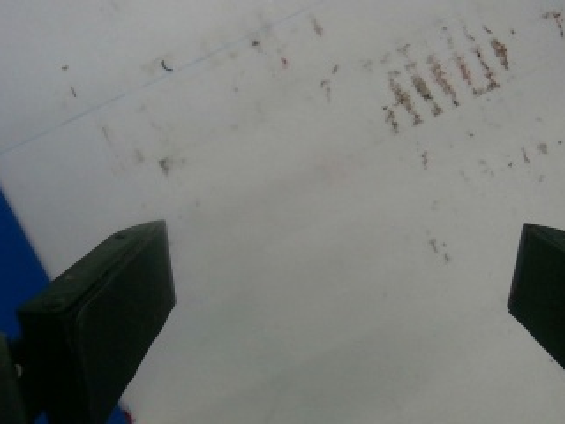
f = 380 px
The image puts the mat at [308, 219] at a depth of 19.8 cm.
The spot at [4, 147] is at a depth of 20.0 cm.
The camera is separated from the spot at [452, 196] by 19.6 cm.
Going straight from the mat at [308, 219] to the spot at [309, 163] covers 2.9 cm.
